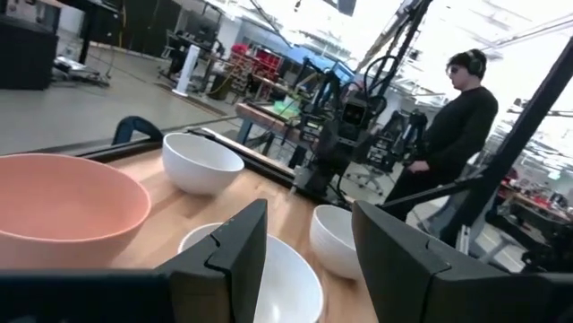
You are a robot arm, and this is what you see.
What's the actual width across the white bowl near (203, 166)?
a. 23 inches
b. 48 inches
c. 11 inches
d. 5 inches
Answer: d
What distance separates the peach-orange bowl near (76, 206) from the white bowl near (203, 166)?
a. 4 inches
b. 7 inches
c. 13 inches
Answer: b
